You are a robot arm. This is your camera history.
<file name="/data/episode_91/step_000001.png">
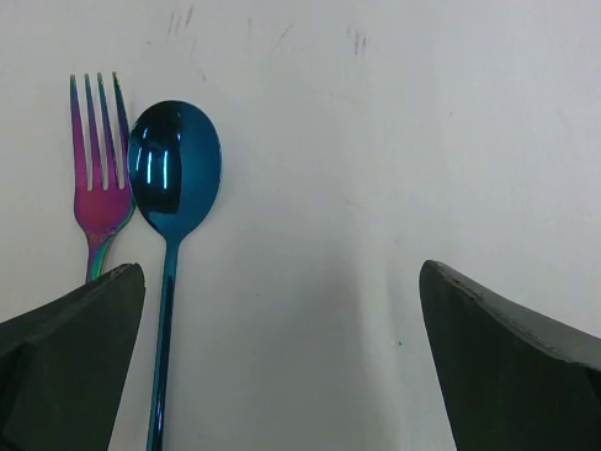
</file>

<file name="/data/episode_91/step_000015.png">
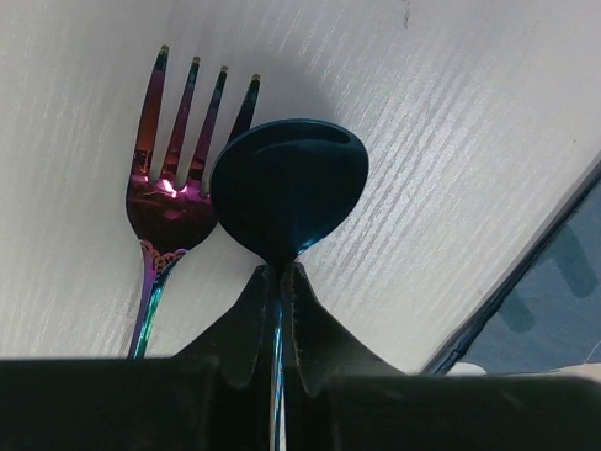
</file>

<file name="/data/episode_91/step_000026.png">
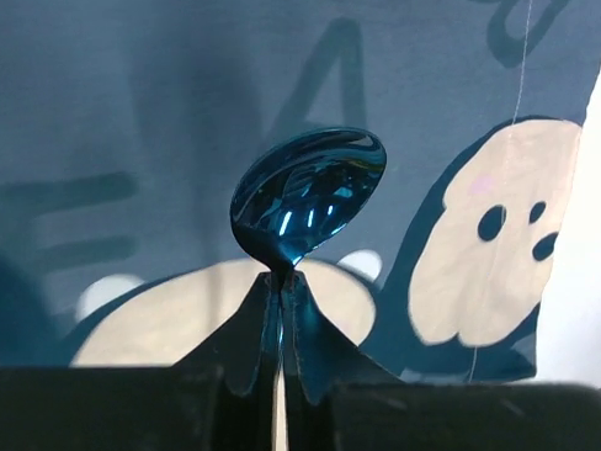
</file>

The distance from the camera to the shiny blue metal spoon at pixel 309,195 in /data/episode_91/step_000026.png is 5 inches.
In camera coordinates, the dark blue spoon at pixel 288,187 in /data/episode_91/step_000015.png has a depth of 5 inches.
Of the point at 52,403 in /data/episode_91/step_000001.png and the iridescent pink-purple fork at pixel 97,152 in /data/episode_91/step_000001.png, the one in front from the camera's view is the point at 52,403 in /data/episode_91/step_000001.png.
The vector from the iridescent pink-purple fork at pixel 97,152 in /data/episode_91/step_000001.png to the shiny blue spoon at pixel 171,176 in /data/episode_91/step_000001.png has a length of 2 inches.
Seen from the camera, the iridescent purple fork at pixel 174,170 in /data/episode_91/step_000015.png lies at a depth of 5 inches.
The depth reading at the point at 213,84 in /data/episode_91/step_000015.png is 5 inches.
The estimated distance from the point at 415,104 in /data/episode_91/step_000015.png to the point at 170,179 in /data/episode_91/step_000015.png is 3 inches.
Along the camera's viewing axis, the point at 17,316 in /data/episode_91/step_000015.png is 6 inches out.
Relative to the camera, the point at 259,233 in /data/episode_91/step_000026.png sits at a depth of 5 inches.
